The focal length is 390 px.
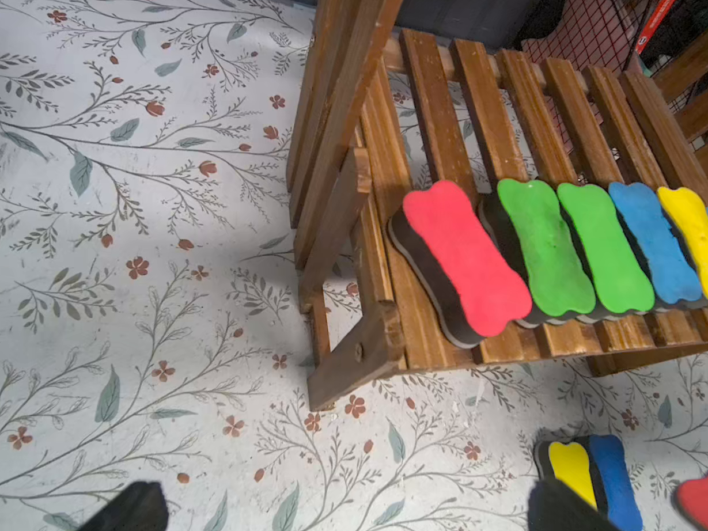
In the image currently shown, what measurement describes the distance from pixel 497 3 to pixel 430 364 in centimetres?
54.7

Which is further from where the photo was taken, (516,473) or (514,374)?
(514,374)

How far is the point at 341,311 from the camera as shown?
329 millimetres

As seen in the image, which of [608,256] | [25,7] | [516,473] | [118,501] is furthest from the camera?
[25,7]

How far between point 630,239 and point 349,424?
0.21 m

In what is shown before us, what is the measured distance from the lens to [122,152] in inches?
12.90

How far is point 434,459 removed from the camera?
0.30 meters

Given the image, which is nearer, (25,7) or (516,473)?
(516,473)

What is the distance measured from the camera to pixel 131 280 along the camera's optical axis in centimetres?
28.8

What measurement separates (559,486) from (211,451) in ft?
0.77

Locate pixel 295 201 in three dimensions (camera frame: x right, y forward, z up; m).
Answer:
(-0.051, 0.333, 0.051)

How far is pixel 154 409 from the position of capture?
258 millimetres

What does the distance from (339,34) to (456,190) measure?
93mm

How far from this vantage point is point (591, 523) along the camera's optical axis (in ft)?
0.25

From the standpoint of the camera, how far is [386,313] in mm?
162

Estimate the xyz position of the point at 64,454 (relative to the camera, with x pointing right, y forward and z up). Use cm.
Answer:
(-18.3, 23.3, -11.2)

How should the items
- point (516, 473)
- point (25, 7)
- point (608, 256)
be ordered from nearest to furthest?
point (608, 256) < point (516, 473) < point (25, 7)

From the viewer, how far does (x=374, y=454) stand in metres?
0.29

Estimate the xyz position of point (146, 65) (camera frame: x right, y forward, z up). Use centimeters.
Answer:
(-19.9, 37.0, 17.8)

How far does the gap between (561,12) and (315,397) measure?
0.57m

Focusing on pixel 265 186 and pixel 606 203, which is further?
pixel 265 186

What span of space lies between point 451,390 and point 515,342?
0.556ft

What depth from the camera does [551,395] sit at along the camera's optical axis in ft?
1.18
